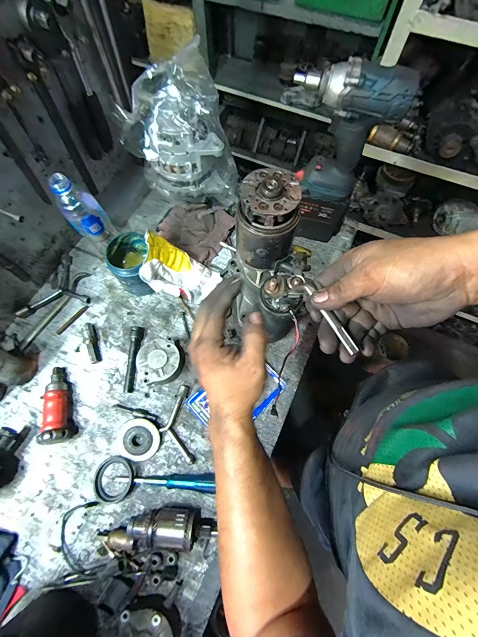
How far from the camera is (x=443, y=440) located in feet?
0.834

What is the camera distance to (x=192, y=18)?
107.0 cm

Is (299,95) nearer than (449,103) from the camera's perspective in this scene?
No

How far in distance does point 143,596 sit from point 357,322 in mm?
510

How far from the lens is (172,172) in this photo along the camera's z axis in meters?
0.621

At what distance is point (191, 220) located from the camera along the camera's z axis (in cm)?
67.4

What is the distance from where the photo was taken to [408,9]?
685mm

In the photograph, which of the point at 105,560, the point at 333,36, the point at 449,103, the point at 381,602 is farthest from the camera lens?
the point at 333,36

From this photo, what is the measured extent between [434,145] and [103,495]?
50.42 inches

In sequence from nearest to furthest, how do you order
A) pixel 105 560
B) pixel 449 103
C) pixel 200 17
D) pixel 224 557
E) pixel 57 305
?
pixel 224 557 → pixel 105 560 → pixel 57 305 → pixel 449 103 → pixel 200 17

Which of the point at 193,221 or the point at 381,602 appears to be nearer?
the point at 381,602

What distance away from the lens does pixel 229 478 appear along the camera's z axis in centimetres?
32.1

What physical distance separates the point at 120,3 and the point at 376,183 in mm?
1368

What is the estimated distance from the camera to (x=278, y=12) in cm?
95.5

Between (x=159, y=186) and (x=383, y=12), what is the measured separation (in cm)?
86.4

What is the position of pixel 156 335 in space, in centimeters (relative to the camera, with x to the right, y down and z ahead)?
(-17.0, 3.4, 60.0)

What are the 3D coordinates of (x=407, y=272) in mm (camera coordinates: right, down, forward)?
(135, -37, 233)

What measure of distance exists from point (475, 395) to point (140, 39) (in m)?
1.701

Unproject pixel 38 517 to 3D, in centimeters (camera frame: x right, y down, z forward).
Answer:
(-33.0, 32.7, 48.0)

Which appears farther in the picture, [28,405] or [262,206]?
[28,405]

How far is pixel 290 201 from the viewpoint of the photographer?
1.083 ft

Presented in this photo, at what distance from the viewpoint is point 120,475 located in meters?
0.502

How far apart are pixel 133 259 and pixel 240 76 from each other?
1259 mm
